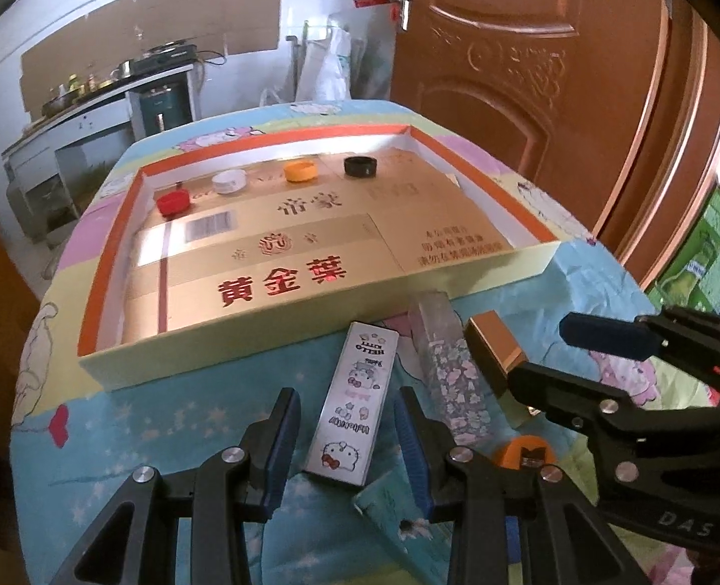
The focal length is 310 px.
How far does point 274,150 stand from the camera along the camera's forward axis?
0.936 ft

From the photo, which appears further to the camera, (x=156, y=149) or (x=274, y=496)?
(x=156, y=149)

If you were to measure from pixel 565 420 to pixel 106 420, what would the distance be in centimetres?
20.5

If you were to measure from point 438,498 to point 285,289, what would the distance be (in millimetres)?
138

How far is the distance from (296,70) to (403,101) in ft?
3.771

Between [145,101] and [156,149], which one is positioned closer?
[156,149]

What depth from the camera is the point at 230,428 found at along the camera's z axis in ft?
0.385

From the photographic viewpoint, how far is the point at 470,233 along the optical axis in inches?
8.89

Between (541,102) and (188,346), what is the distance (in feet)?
2.363

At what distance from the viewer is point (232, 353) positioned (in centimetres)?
13.7

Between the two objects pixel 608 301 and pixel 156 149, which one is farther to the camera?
pixel 156 149

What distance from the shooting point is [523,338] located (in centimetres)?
16.4

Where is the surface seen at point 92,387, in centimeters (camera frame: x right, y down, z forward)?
(-14.8, 4.9, 11.6)

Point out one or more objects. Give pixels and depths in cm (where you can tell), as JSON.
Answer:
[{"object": "wooden door", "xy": [528, 76]}, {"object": "clear floral box", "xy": [445, 367]}, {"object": "teal box", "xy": [398, 513], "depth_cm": 9.3}, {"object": "gold box", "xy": [496, 352], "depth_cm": 13.7}, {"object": "white cartoon box", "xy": [353, 402], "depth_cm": 12.3}, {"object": "orange cap", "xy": [526, 452], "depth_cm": 10.6}]

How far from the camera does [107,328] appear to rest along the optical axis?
13.0 centimetres

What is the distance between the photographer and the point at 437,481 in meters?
0.067

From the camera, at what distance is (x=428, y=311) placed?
0.151 metres

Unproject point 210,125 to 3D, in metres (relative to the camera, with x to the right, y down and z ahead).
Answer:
(-0.248, -0.289, 0.424)
